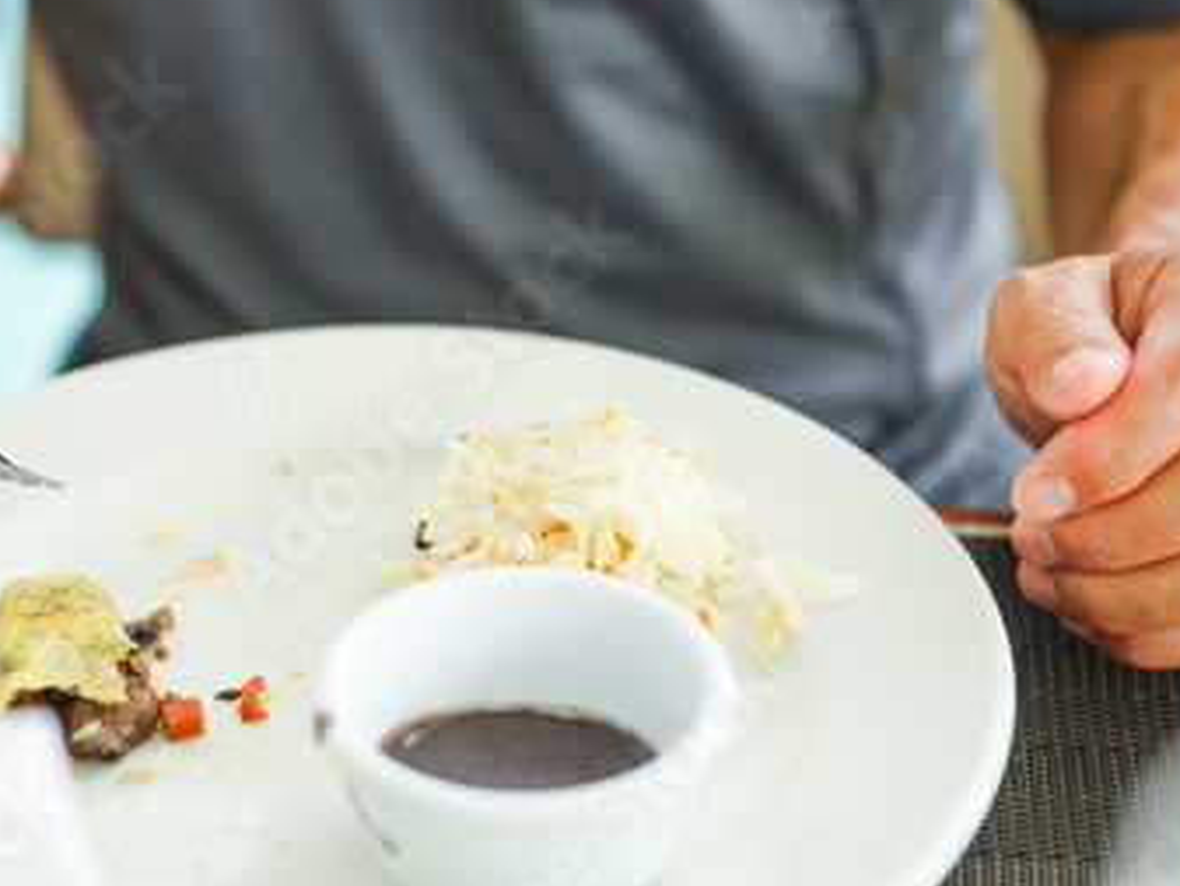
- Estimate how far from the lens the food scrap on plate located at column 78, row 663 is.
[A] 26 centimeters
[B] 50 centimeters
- [B]
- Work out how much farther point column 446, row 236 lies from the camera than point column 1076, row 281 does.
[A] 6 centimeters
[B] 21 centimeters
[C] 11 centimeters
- [B]
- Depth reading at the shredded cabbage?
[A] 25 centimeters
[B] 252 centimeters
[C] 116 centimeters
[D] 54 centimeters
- [D]
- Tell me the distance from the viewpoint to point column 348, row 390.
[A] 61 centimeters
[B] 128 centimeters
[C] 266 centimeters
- [A]
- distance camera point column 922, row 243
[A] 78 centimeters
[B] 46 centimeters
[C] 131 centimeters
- [A]
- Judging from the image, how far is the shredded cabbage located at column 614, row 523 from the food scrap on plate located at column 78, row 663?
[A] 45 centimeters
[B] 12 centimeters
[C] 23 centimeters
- [B]
